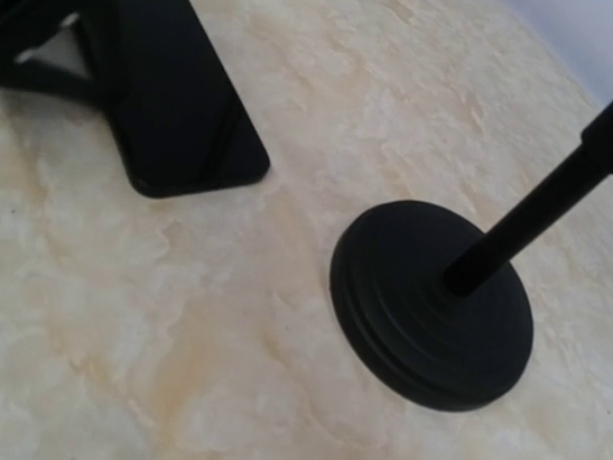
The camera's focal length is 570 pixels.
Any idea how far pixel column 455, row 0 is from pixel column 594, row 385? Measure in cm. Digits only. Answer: 38
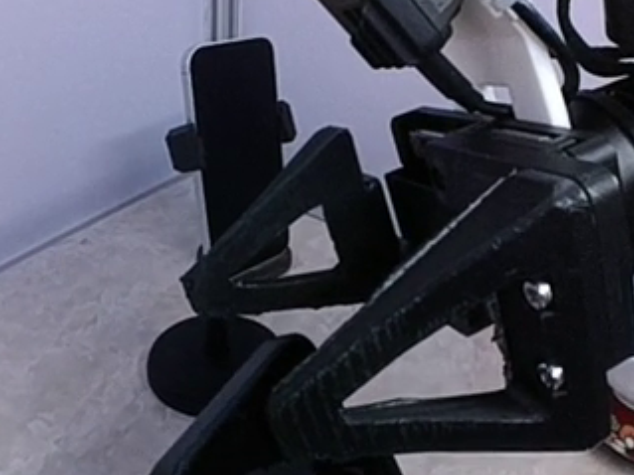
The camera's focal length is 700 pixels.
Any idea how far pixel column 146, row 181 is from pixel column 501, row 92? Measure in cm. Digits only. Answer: 69
